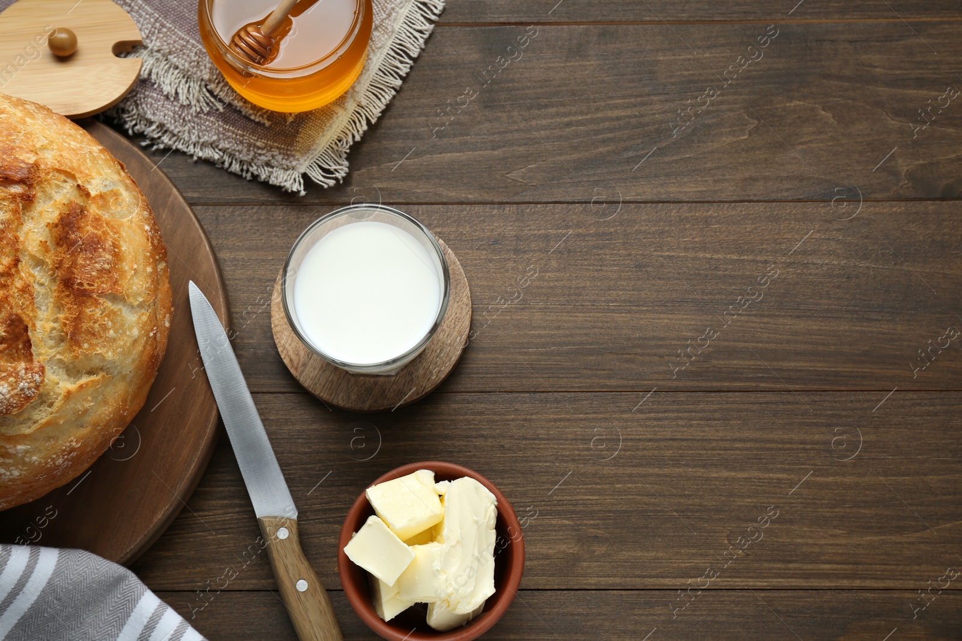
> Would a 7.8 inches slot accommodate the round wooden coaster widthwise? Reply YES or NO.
YES
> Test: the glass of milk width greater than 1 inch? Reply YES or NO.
YES
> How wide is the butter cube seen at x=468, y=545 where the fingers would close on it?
about 1.0 inches
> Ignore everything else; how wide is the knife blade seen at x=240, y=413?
about 0.7 inches
